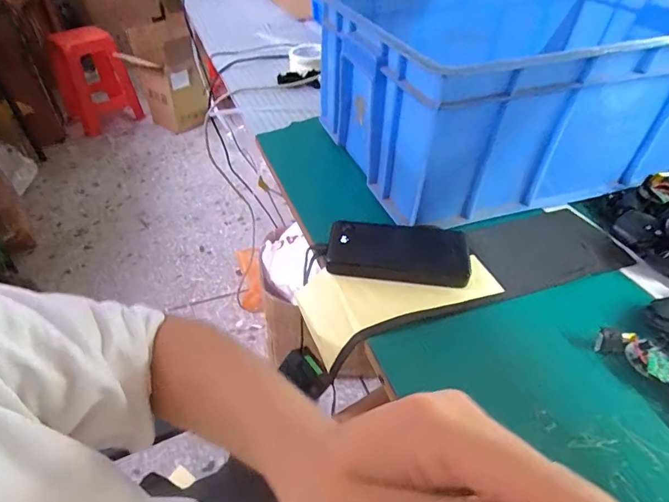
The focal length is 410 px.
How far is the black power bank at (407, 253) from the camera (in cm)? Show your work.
Opposite edges: (327, 245), (470, 260)
Real span ≈ 16.5 cm
Span in pixels = sqrt((470 - 327)^2 + (260 - 245)^2) = 144 px
Distance = focal length * real span / span in pixels = 410 * 16.5 / 144 = 47.0 cm
